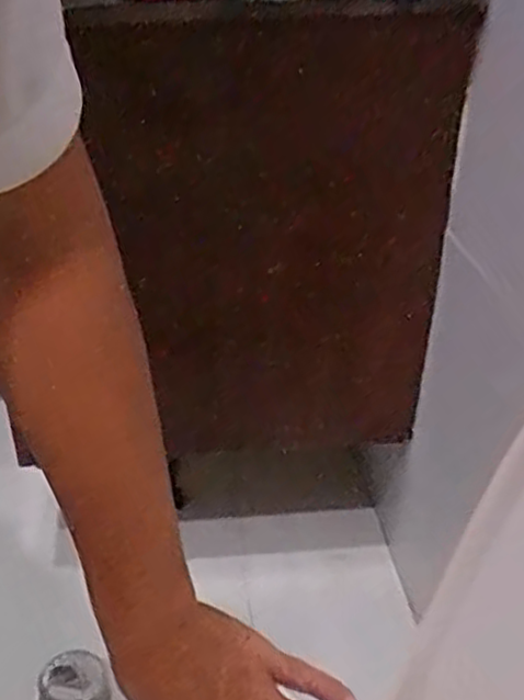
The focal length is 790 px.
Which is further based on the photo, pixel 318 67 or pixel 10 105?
pixel 318 67

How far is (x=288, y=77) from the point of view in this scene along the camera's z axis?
84.1 centimetres

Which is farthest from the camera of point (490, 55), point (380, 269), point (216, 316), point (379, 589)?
point (379, 589)

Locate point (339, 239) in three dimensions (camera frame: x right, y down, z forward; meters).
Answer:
(0.082, -0.117, 0.848)

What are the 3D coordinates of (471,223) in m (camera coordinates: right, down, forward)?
(0.225, -0.137, 0.869)

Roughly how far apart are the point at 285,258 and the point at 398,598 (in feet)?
1.881

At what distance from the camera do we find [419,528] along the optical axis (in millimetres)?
1169

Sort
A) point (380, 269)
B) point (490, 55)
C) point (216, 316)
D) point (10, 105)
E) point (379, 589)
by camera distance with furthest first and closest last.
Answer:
1. point (379, 589)
2. point (216, 316)
3. point (380, 269)
4. point (490, 55)
5. point (10, 105)

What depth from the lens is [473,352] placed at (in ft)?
3.075

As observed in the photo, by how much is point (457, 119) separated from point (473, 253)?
14.4cm

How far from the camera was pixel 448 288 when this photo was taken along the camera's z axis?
3.102ft

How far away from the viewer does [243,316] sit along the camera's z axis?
921 mm

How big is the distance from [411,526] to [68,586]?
514mm

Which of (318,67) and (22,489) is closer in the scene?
(318,67)

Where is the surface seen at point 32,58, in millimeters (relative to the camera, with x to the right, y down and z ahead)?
(-79, -100, 267)

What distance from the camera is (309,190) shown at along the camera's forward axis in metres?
0.851

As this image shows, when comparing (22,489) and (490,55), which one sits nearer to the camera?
(490,55)

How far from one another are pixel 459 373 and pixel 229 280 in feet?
1.037

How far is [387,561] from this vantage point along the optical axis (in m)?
1.191

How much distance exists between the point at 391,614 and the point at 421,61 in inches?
30.50

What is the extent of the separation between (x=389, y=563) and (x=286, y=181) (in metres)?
0.616

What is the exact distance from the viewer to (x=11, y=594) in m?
1.148

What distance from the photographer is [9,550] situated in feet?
3.844
